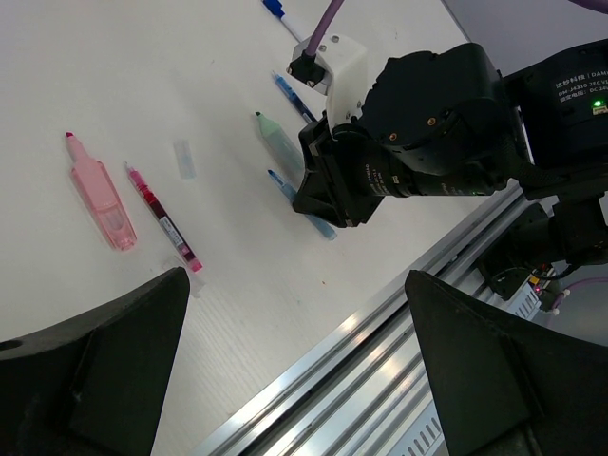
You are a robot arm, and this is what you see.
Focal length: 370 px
depth of pixel (495, 341)
Report lengths in centimetres. Return JSON.
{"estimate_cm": 8.6}

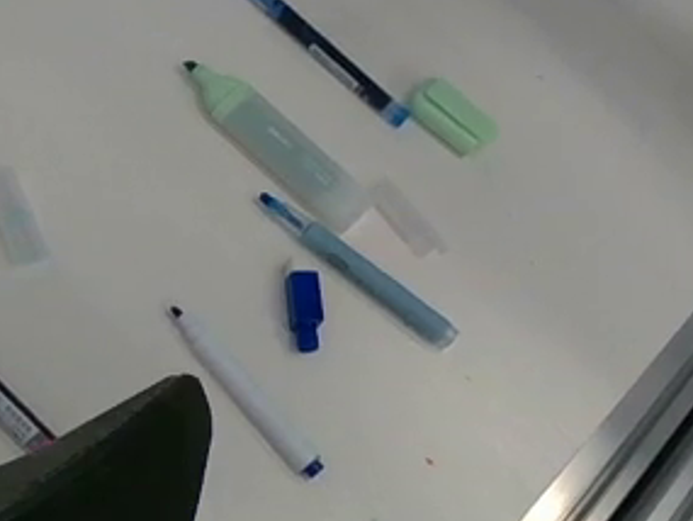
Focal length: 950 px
depth of pixel (108, 480)
Report lengths in centimetres. Return JSON.
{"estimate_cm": 11.7}

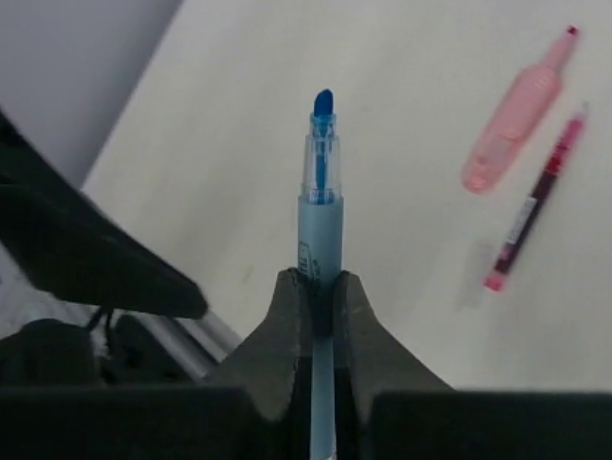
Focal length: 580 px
depth of pixel (317, 260)
Report lengths in centimetres. Return JSON.
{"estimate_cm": 13.5}

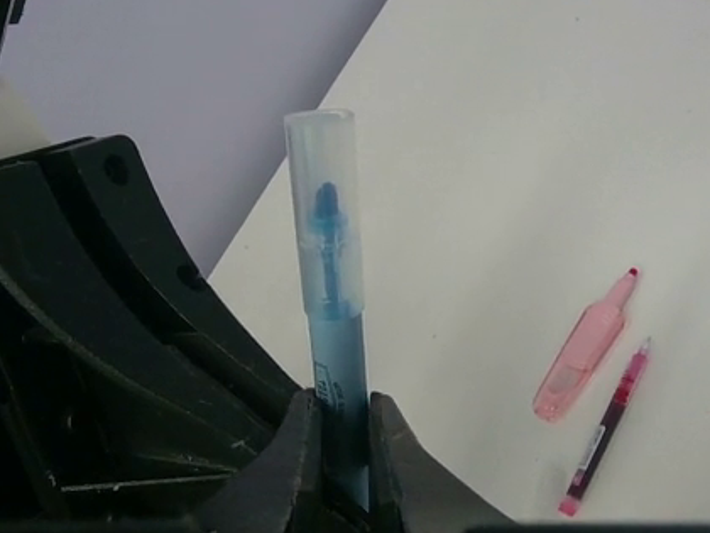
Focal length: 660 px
depth of pixel (616, 54)
Report lengths in centimetres. Return JSON.
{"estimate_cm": 55.9}

